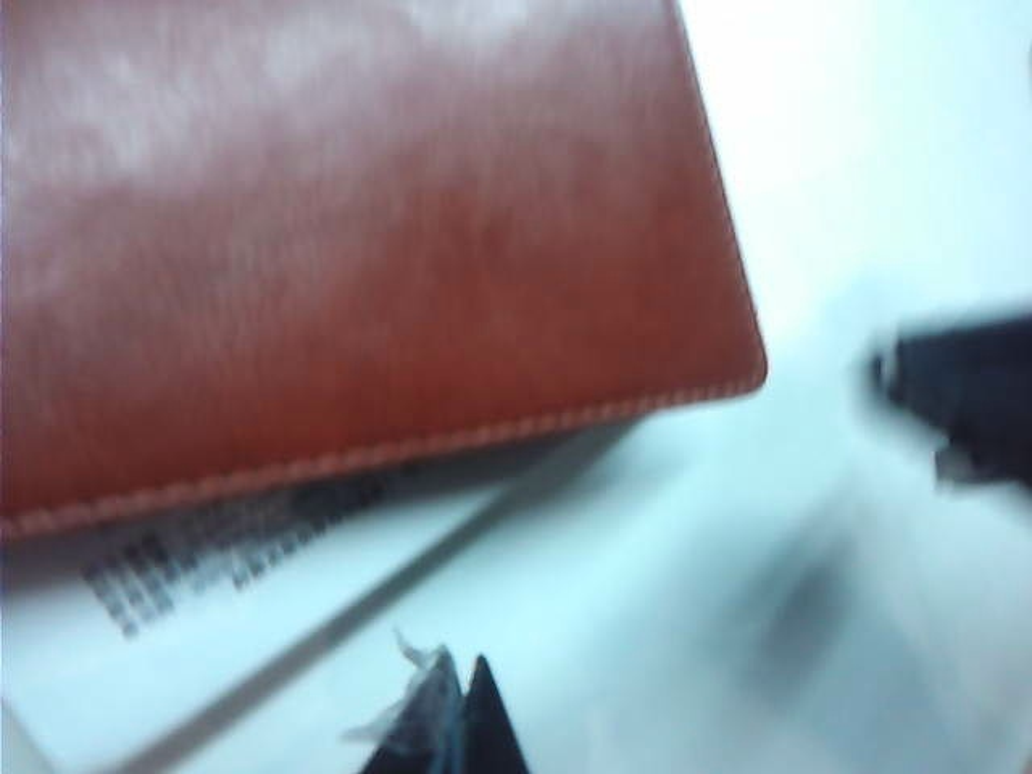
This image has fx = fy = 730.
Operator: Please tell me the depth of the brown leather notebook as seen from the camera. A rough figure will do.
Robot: 11 centimeters
